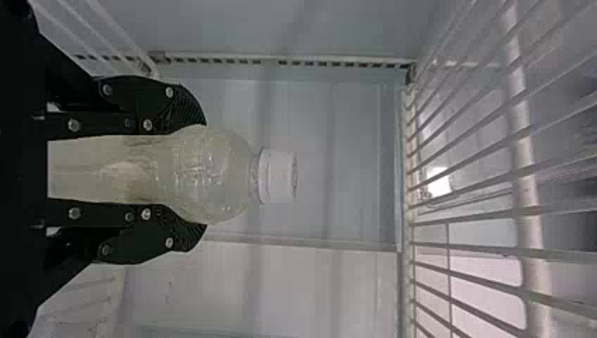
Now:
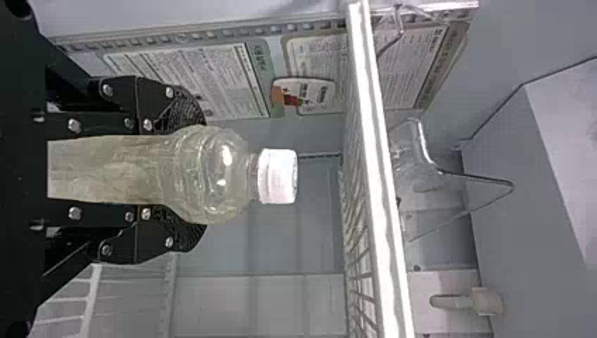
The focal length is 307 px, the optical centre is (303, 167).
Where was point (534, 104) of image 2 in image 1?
out of view
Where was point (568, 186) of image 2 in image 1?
out of view
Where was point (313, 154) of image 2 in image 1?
[366, 60]
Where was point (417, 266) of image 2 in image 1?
hidden
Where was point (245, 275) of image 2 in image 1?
[245, 240]
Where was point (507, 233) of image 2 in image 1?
out of view
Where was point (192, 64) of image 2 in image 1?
out of view
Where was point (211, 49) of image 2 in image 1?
out of view
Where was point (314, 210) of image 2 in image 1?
[356, 152]
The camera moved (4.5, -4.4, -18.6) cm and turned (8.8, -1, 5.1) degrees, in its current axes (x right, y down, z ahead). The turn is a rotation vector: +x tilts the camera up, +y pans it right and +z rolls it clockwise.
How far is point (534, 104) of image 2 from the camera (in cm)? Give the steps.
Same point in image 1: out of view, so can't triangulate
Estimated depth: about 32.7 cm
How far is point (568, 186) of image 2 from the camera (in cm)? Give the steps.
Same point in image 1: out of view, so can't triangulate
Estimated depth: about 29.3 cm
